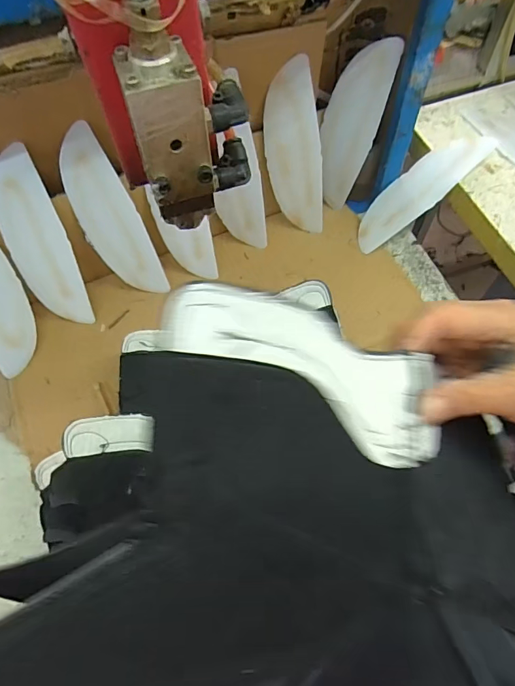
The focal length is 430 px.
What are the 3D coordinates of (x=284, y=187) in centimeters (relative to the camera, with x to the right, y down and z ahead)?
(3.8, -22.0, 60.7)

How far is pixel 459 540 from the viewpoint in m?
0.222

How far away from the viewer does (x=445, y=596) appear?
199mm

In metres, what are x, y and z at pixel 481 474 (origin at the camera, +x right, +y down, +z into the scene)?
(0.142, 0.084, 0.273)

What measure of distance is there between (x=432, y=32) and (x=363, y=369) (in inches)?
17.51

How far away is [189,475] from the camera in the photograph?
0.185 metres

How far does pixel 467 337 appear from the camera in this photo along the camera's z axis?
0.780 feet

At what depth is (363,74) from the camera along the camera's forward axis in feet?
1.770

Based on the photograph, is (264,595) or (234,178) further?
(234,178)

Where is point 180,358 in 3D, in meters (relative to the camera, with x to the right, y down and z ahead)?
(-0.032, 0.006, 0.178)

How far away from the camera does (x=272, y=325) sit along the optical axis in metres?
0.196

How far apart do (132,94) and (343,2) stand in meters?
0.422

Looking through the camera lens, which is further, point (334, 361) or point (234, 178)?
point (234, 178)

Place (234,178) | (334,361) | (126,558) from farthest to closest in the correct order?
(234,178) > (334,361) > (126,558)

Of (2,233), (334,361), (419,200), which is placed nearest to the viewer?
(334,361)

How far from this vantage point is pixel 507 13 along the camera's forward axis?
0.614 meters

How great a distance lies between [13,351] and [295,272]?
1.274ft

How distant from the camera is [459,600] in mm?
201

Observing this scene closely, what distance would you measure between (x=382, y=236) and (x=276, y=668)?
0.542 metres

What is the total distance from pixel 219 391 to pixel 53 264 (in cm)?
45.1

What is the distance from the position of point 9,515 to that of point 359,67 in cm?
67.4

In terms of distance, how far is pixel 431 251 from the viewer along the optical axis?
5.018ft
